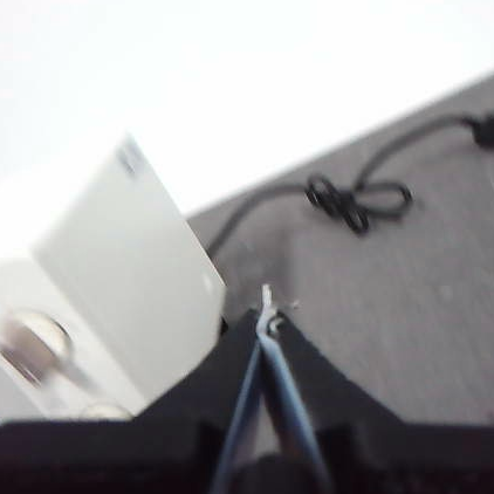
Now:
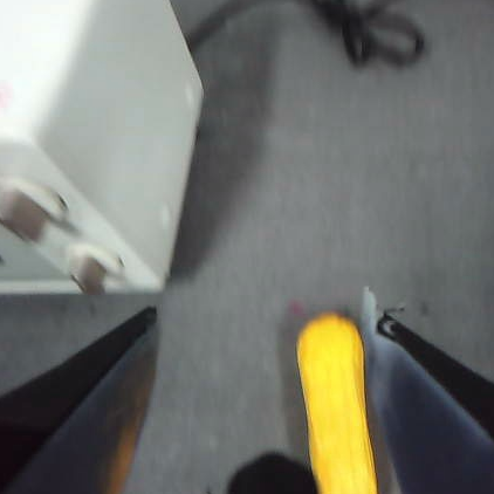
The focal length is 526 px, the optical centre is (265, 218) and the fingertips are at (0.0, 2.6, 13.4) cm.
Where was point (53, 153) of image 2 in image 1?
[49, 267]
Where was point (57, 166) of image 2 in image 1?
[56, 285]
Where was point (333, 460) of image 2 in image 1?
out of view
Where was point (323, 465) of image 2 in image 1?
out of view
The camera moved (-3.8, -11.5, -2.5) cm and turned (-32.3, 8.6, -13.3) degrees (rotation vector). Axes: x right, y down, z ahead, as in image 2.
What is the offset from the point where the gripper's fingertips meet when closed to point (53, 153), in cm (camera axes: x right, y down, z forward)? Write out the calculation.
Match in image 1: (49, 267)
Lens distortion: small
With the camera's turn undone = (49, 267) rotated by (32.3, -8.6, 13.3) degrees = (-62, -138)
Shift in y = -138 - 153 = -291 px
Pixels from centre = -138 - 218 = -356 px
Depth = (focal length · move down - pixels from centre · move ahead) / shift = (526 · (-11.5) - (-356) · (-2.5)) / (-291) = (-6049 - 890) / (-291) = -6939 / (-291) = 23.8 cm
Right of the camera = (x - centre x) · depth / focal length = (53 - 265) · 23.8 / 526 = -9.6 cm
Down from the camera = (y - centre y) · depth / focal length = (153 - 218) · 23.8 / 526 = -2.9 cm
Offset = (right, down, depth) - fingertips = (-9.6, -2.9, 23.8) - (0.0, 2.6, 13.4) = (-9.6, -5.5, 10.4) cm
If I closed now, would that point be between the fingertips? no
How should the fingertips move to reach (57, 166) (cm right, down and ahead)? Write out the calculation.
Match in image 1: (56, 285)
Lens distortion: small
With the camera's turn undone = (56, 285) rotated by (32.3, -8.6, 13.3) degrees = (-51, -109)
Shift in y = -109 - 166 = -275 px
Pixels from centre = -109 - 218 = -327 px
Depth = (focal length · move down - pixels from centre · move ahead) / shift = (526 · (-11.5) - (-327) · (-2.5)) / (-275) = (-6049 - 817.5) / (-275) = -6866.5 / (-275) = 25.0 cm
Right of the camera = (x - centre x) · depth / focal length = (57 - 265) · 25.0 / 526 = -9.9 cm
Down from the camera = (y - centre y) · depth / focal length = (166 - 218) · 25.0 / 526 = -2.5 cm
Offset = (right, down, depth) - fingertips = (-9.9, -2.5, 25.0) - (0.0, 2.6, 13.4) = (-9.9, -5.1, 11.6) cm
If I closed now, would that point be between the fingertips? no
